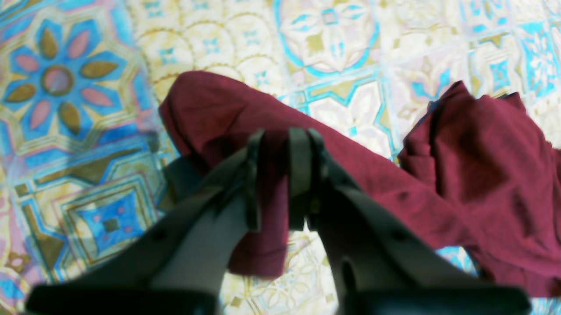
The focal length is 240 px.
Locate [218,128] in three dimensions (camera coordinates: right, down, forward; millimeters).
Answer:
(-40, -18, 143)

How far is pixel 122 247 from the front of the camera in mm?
151

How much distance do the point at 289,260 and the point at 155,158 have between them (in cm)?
12.3

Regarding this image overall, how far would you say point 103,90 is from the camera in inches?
5.70

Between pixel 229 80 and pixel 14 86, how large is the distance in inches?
4.77

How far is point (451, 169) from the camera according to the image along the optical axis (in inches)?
8.14

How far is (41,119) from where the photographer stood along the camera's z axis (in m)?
0.137

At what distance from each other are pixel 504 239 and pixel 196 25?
319mm

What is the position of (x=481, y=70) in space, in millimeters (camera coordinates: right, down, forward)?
(194, -89, 234)

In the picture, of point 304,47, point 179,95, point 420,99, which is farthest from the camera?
point 420,99

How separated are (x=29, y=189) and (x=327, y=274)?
0.684ft

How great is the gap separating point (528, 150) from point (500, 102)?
4.5 centimetres

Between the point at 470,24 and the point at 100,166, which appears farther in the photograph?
the point at 470,24

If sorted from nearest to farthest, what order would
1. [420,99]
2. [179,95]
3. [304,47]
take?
[179,95], [304,47], [420,99]

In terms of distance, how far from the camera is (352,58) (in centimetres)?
19.1

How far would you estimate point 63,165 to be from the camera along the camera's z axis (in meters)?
0.141

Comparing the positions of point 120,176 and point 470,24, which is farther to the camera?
point 470,24

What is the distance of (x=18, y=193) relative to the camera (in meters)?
0.136

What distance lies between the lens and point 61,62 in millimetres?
138

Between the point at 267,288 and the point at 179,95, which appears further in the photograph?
the point at 267,288

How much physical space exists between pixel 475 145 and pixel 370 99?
0.094 m

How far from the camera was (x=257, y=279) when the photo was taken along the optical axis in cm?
17.9

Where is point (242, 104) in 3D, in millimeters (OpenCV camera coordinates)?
(-26, -33, 144)
